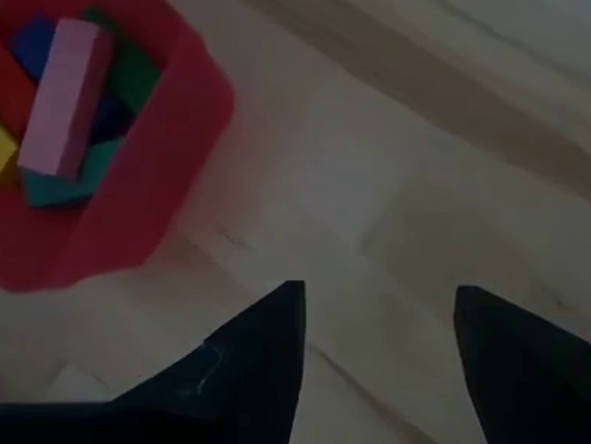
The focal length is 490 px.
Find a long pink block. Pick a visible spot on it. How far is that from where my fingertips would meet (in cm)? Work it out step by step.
Where the fingertips would meet: at (387, 300), depth: about 10.9 cm
Long pink block: at (73, 76), depth: about 23.1 cm
Forward = object depth - fingertip depth = 23.1 - 10.9 = 12.2 cm
Right of the fingertips: about -13.6 cm
Down from the fingertips: about -8.5 cm
Total distance = sqrt(forward^2 + right^2 + down^2) = sqrt(12.2^2 + (-13.6)^2 + (-8.5)^2) = 20.2 cm
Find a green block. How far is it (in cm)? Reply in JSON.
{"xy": [134, 71], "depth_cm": 24.1}
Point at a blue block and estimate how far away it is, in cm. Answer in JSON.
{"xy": [29, 46], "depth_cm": 25.6}
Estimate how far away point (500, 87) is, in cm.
21.8
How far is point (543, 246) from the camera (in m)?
0.21
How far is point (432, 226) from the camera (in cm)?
21.9
